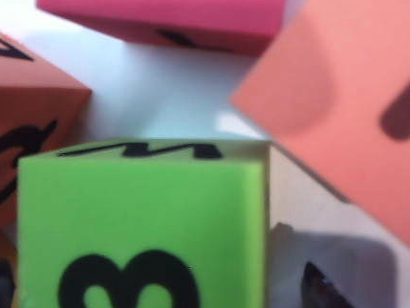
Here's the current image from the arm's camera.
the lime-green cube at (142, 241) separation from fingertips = 0.6 in
